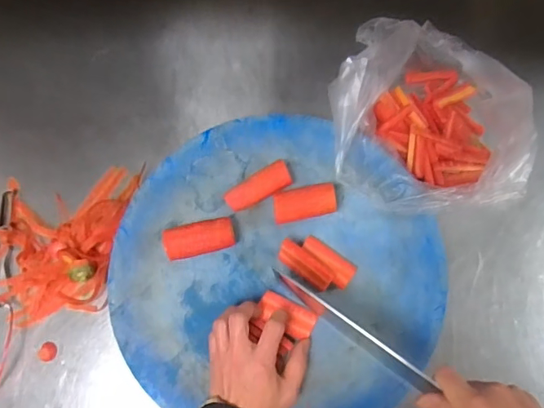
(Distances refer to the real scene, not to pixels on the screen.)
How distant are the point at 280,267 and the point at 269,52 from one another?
35.2 cm

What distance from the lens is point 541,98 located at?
0.670 metres

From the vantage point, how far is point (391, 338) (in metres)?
0.546

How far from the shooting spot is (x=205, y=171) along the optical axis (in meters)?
0.621

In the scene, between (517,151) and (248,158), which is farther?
(248,158)

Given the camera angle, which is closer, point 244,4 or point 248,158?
point 248,158

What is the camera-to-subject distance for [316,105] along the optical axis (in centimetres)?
71.2

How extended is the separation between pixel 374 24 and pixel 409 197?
226 millimetres

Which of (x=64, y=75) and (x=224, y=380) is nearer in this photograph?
(x=224, y=380)

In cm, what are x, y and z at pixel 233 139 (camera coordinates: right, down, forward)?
(-5.0, -8.5, 63.4)

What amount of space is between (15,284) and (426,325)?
535 mm

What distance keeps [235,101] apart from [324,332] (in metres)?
0.370

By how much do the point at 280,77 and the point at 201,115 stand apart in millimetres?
134

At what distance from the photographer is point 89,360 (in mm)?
635

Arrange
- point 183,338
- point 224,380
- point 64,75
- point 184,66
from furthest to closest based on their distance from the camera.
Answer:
point 64,75, point 184,66, point 183,338, point 224,380

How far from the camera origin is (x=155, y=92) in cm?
73.8

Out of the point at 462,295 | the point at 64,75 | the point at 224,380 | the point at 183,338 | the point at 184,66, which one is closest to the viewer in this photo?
the point at 224,380

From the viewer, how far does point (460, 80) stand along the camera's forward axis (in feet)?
2.308

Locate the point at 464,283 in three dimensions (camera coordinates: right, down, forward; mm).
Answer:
(263, 109, 627)

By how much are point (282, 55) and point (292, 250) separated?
0.336 meters

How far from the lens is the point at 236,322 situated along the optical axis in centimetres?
51.0

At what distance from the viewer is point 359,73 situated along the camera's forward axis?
22.06 inches

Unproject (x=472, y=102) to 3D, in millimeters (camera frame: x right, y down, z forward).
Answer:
(303, -154, 695)
